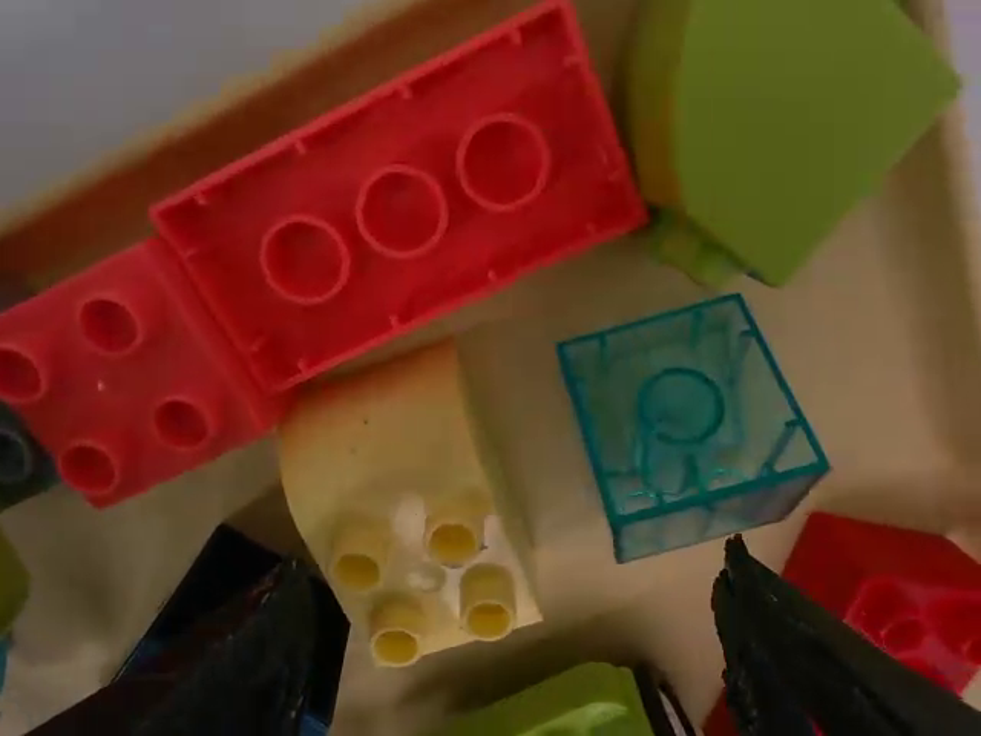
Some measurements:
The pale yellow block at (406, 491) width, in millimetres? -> 33 millimetres
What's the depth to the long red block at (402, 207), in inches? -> 3.5 inches
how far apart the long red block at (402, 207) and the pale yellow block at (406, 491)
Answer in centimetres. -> 4.5 centimetres
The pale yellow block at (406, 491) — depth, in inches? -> 3.9 inches
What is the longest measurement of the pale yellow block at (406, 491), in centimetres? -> 5.0 centimetres
